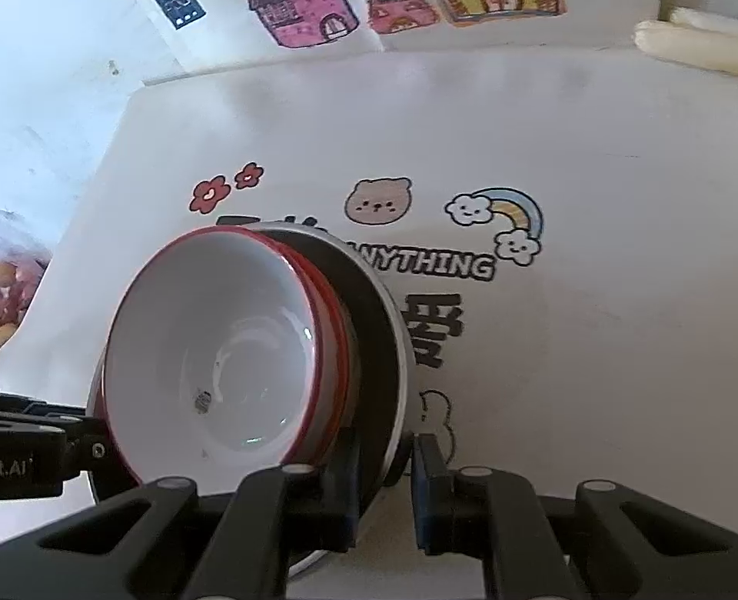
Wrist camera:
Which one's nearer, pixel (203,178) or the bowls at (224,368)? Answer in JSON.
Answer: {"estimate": "bowls at (224,368)"}
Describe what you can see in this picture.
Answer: Black gripper jaws are in front of red-rimmed white bowls stacked in a larger dark bowl with a silver rim, on a white surface printed with cartoon drawings and lettering.
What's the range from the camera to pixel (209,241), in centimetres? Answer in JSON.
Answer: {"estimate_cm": 16.7}
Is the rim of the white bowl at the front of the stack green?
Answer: No, the rim of that white bowl is red.
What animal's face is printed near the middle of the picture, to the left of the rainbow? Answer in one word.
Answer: Bear
